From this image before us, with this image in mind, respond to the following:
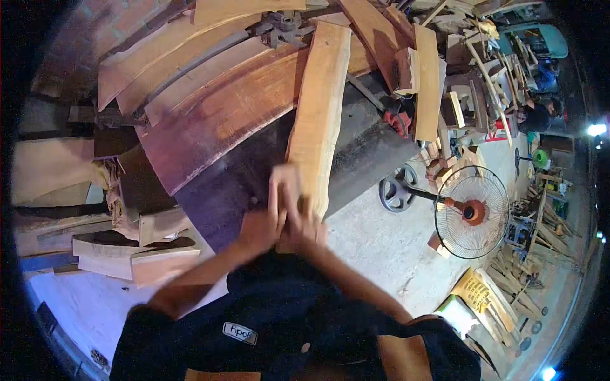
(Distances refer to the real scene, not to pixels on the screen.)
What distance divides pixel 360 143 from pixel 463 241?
76.1 cm

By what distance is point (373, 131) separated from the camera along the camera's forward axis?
488 millimetres

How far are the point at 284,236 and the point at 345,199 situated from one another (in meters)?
0.197

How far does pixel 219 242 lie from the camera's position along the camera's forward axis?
1.443 feet

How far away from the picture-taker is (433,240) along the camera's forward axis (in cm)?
157.8

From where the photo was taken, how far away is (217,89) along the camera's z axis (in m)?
0.360

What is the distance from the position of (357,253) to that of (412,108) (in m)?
1.194

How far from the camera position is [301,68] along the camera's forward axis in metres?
0.398

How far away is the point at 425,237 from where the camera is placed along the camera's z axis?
1.560 metres

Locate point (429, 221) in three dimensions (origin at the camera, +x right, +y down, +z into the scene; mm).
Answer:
(1083, 267, 1531)

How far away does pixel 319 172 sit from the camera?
449mm

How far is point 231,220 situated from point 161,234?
59.4 cm

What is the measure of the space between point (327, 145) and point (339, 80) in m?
0.165

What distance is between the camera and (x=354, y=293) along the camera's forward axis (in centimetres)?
34.8

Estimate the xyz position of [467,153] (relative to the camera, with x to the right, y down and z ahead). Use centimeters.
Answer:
(155.0, -38.8, 145.0)

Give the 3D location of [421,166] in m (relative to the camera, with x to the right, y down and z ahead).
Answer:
(0.909, -0.217, 1.418)

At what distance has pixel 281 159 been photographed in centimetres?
44.8

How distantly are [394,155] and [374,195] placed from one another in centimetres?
86.8
